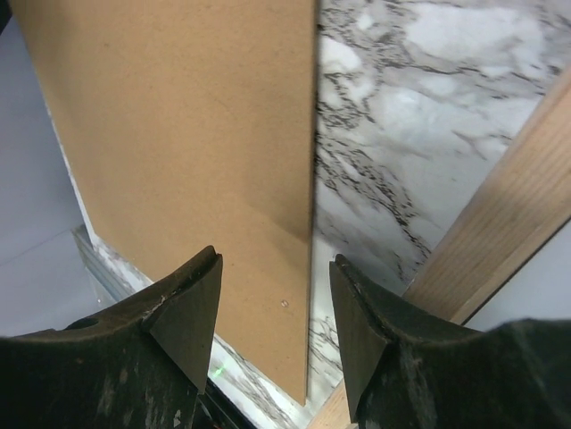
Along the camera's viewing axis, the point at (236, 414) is 34.4 centimeters out.
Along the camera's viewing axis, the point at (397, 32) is 9.7 centimeters out.
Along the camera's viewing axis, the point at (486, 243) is 10.2 centimeters out.
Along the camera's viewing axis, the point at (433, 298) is 12.2 centimeters out.
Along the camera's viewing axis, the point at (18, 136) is 37.7 centimeters out.
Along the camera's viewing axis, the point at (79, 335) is 6.6 centimeters out.
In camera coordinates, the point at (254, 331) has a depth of 23.5 centimeters.
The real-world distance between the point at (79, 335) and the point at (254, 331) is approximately 17.8 centimeters.
